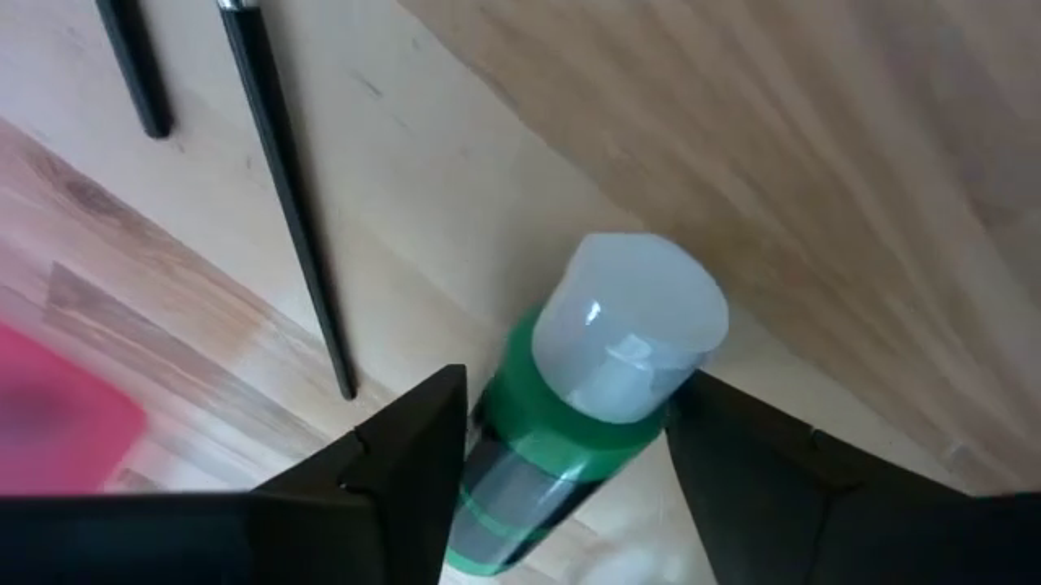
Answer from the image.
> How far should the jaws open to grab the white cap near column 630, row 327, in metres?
About 0.032 m.
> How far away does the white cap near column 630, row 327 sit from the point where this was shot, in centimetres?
About 7.9 cm.
